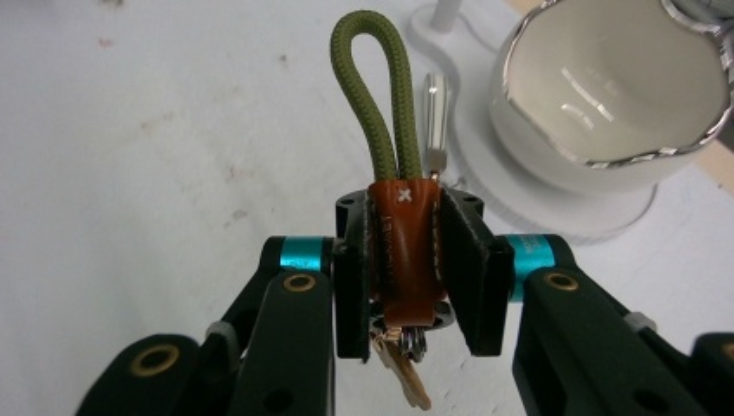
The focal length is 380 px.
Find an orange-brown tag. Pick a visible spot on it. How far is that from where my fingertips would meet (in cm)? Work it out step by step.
Where the fingertips would meet: pixel (396, 229), depth ≈ 11.2 cm
Orange-brown tag: pixel (409, 292), depth ≈ 9.2 cm
Ahead = object depth - fingertip depth = 9.2 - 11.2 = -2.0 cm
Right of the fingertips ≈ 0.2 cm
Down from the fingertips ≈ 1.4 cm
Distance = √(ahead² + right² + down²) = √((-2.0)² + 0.2² + 1.4²) = 2.4 cm
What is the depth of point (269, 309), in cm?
6.1
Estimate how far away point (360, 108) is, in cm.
9.9
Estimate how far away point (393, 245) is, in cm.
9.4
